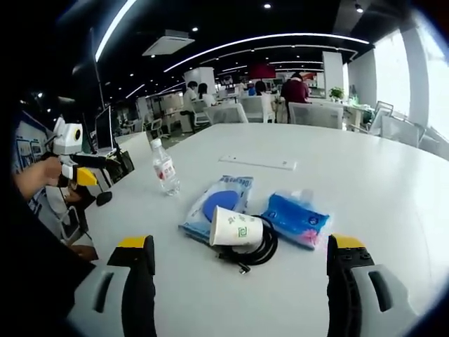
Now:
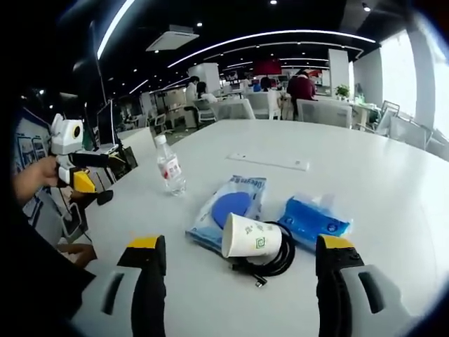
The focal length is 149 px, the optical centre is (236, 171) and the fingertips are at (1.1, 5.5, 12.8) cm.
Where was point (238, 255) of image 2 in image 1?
[223, 243]
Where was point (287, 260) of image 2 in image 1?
[270, 250]
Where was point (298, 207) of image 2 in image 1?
[280, 202]
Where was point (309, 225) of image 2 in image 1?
[290, 218]
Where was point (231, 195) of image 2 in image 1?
[221, 193]
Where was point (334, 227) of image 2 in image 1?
[316, 220]
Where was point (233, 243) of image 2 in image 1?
[217, 232]
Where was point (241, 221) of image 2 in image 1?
[225, 212]
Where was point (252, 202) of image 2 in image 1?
[240, 199]
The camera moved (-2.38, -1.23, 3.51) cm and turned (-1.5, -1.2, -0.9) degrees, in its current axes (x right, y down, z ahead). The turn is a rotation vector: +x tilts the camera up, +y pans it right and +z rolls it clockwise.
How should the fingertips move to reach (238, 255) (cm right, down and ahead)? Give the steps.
In image 1: (223, 243)
Lens distortion: too large to triangulate
Estimated depth ≈ 20.9 cm
Right of the camera ≈ 0.3 cm
Down from the camera ≈ 13.3 cm
From the fingertips = (right, down, depth) - fingertips = (0.3, 13.3, 20.9) - (1.1, 5.5, 12.8) = (-0.8, 7.8, 8.1) cm
Between the fingers? no
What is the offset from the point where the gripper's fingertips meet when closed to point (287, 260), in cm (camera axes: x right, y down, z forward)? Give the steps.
In image 1: (270, 250)
Lens distortion: too large to triangulate
Estimated depth ≈ 22.4 cm
Right of the camera ≈ 9.2 cm
Down from the camera ≈ 16.2 cm
From the fingertips = (right, down, depth) - fingertips = (9.2, 16.2, 22.4) - (1.1, 5.5, 12.8) = (8.1, 10.7, 9.6) cm
Between the fingers? no
